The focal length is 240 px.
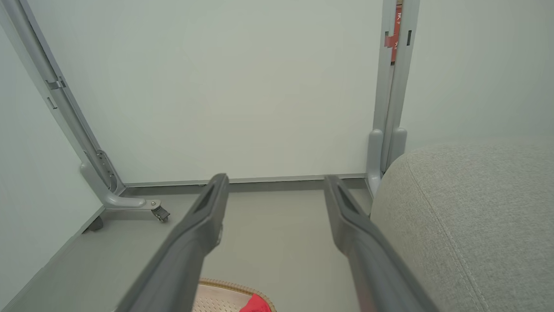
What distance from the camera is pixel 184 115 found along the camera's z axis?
75.8 centimetres

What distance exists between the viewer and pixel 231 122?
0.757m

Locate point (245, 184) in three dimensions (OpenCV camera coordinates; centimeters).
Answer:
(-12.6, 11.7, 95.4)

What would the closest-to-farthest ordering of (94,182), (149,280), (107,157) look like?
1. (149,280)
2. (94,182)
3. (107,157)

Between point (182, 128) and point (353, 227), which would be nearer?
point (353, 227)

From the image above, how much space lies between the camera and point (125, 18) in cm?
62.6

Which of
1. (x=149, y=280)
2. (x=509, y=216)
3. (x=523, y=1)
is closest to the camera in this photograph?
(x=149, y=280)

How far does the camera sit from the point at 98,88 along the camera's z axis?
732 mm

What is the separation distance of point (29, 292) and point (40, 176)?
0.359 m

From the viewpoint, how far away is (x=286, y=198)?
0.856 metres

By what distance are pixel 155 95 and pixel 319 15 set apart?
52.5 centimetres

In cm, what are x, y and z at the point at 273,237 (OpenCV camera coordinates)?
(-1.0, 24.4, 71.4)

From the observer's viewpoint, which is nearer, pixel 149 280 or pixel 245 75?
pixel 149 280

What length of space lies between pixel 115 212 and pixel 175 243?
1.044 metres

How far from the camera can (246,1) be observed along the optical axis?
0.591m

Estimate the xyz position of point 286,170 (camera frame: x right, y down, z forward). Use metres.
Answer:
(0.034, 0.052, 0.830)

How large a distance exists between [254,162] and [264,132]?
0.121 metres

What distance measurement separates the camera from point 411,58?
62.7 cm

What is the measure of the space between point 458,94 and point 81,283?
1.188m

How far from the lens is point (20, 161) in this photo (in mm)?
564

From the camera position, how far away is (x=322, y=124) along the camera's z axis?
0.737 meters

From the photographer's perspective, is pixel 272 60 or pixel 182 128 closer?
pixel 272 60

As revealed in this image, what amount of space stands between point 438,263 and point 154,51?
783 millimetres
